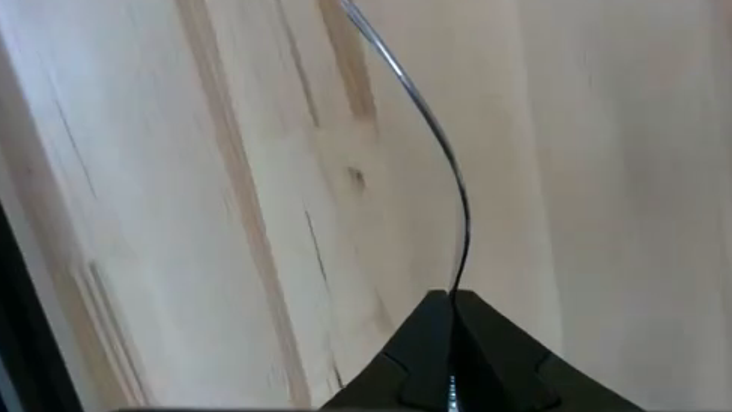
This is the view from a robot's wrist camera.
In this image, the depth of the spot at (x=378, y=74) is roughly 14cm.
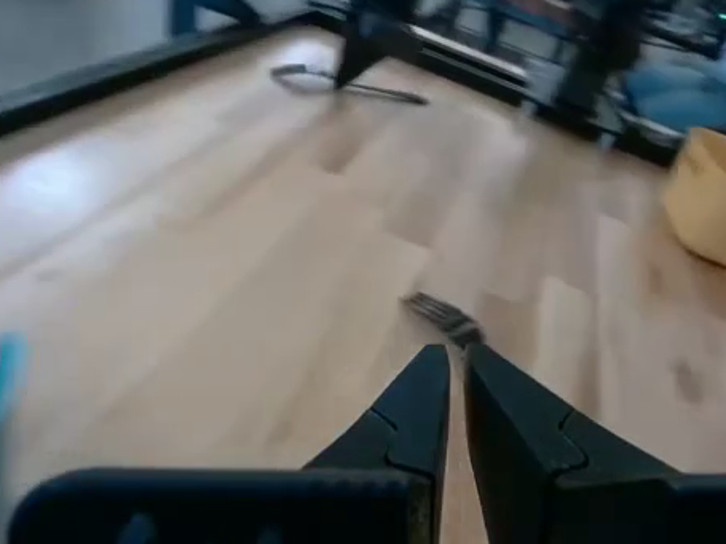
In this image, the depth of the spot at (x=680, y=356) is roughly 34cm.
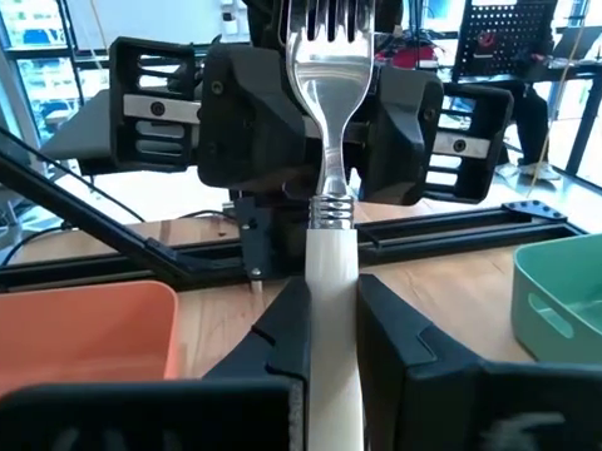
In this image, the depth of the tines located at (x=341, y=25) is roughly 11cm.
